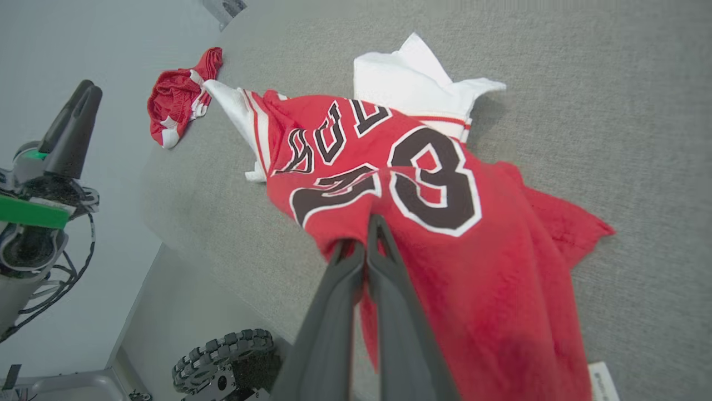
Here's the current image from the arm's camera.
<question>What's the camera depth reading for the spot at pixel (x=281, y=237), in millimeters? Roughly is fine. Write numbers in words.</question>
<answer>two hundred eighty-four millimetres</answer>
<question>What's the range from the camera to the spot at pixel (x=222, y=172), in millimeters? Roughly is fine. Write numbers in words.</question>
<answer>three hundred sixty-nine millimetres</answer>
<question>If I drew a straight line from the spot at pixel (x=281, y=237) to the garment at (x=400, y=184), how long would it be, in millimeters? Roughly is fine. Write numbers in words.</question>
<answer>one hundred eighty-three millimetres</answer>
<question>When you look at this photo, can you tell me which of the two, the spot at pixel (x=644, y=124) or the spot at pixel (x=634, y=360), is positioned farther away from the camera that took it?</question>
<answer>the spot at pixel (x=644, y=124)</answer>
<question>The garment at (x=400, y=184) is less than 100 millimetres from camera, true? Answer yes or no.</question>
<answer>no</answer>
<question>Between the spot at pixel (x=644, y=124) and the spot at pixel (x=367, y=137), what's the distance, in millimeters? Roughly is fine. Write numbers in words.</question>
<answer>one hundred seventy-seven millimetres</answer>
